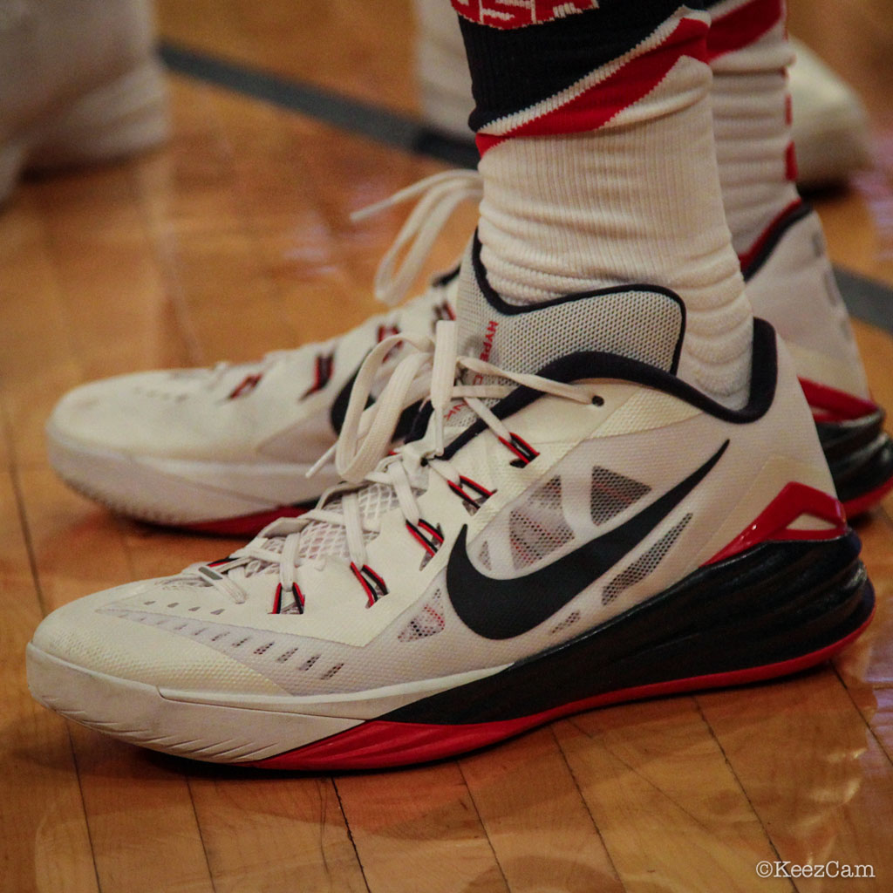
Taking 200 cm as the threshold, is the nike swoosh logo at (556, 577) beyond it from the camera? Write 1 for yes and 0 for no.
0
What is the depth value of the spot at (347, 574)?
69 cm.
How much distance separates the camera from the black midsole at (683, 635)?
71 cm.
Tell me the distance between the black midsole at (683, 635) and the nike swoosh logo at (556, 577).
6 cm.
